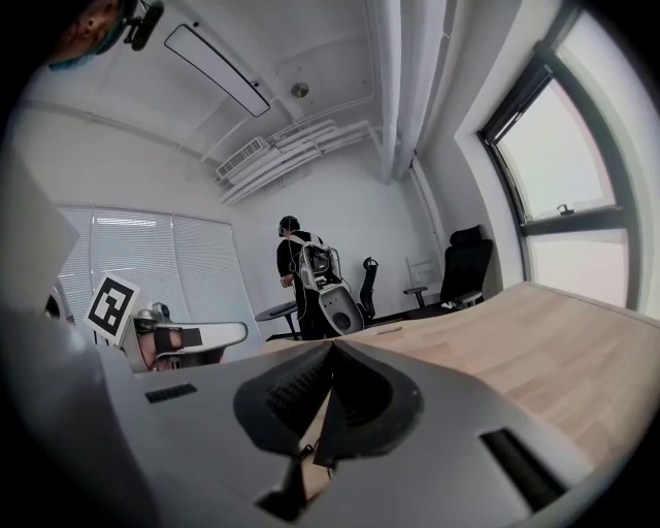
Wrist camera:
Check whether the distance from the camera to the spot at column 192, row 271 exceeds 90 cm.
yes
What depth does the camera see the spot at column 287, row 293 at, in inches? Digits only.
102.9
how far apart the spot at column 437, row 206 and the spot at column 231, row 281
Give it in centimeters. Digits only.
326.7
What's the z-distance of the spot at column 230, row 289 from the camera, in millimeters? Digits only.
2326
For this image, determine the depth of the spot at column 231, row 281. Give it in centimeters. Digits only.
238.7
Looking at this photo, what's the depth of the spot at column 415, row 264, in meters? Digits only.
2.064
